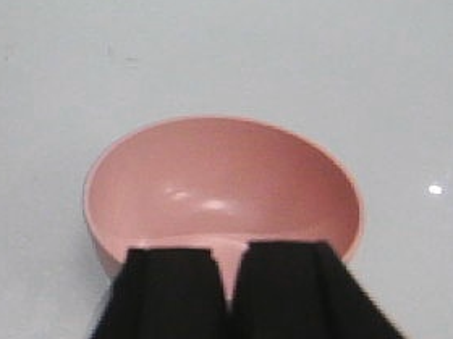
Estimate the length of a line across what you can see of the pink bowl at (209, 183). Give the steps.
Actual size ≈ 13.4 cm
Opposite edges: (84, 205), (359, 205)
Apparent size = 359 - 84 = 275 px
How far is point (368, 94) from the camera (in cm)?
58.7
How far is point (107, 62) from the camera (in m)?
0.595
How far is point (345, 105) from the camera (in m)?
0.572
